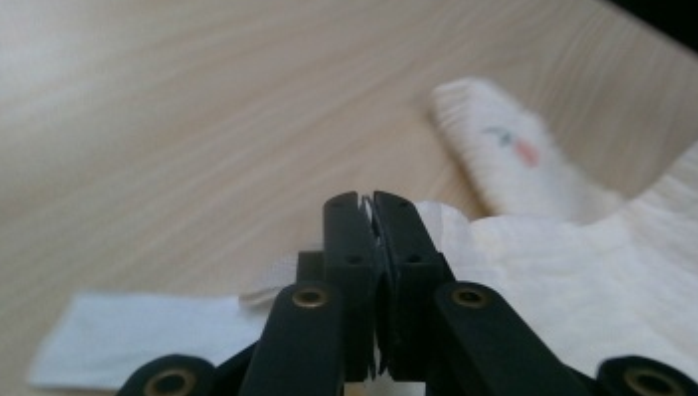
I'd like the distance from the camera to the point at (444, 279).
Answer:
The point at (444, 279) lies at roughly 7.9 centimetres from the camera.
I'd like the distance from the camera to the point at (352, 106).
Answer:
The point at (352, 106) lies at roughly 23.7 centimetres from the camera.
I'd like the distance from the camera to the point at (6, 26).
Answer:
The point at (6, 26) lies at roughly 19.2 centimetres from the camera.
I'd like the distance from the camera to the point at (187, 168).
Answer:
The point at (187, 168) lies at roughly 17.8 centimetres from the camera.
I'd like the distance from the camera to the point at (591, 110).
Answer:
The point at (591, 110) lies at roughly 32.1 centimetres from the camera.
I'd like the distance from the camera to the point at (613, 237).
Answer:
The point at (613, 237) lies at roughly 20.7 centimetres from the camera.
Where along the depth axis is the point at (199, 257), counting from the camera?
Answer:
The distance between the lens and the point at (199, 257) is 15.6 centimetres.
